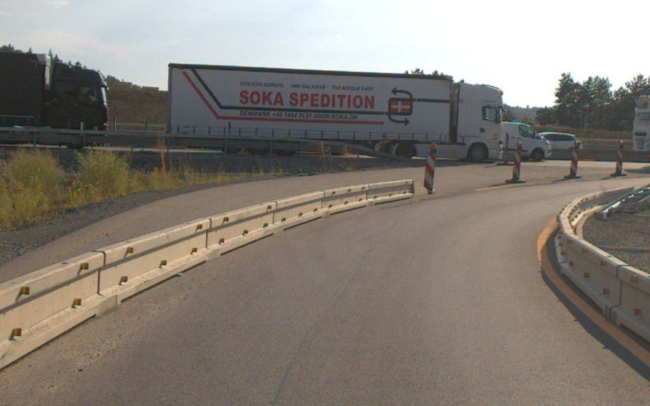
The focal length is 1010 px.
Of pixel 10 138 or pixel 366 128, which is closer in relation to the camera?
pixel 10 138

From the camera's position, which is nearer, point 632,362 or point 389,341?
point 632,362

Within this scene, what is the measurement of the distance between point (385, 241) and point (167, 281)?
6.17 meters

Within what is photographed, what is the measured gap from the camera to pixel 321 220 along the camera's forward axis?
65.0 ft

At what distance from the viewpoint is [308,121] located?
4818 centimetres

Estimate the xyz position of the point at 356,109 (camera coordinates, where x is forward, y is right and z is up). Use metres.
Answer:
(48.49, 1.54, 4.31)

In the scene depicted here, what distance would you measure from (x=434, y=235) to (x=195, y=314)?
31.4ft

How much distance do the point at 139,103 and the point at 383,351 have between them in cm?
6482

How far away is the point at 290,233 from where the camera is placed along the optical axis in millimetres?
17114

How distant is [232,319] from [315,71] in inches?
1568

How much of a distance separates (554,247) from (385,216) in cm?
570

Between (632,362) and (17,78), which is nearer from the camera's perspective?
(632,362)

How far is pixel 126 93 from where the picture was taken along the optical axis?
71.1 metres

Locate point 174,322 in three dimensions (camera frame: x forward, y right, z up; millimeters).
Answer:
(8579, -1256, -955)

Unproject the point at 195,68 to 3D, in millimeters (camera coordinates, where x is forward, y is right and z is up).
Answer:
(46996, -6022, 5997)

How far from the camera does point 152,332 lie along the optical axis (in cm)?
815

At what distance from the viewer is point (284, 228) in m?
17.3

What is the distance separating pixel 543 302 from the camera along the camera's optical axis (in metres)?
10.3

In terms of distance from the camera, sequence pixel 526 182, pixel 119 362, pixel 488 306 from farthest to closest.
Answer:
pixel 526 182 → pixel 488 306 → pixel 119 362

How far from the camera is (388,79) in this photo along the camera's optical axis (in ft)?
160

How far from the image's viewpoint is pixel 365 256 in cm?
1435

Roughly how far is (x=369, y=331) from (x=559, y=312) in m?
2.33

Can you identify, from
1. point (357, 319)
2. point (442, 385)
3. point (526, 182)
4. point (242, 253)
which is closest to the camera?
point (442, 385)
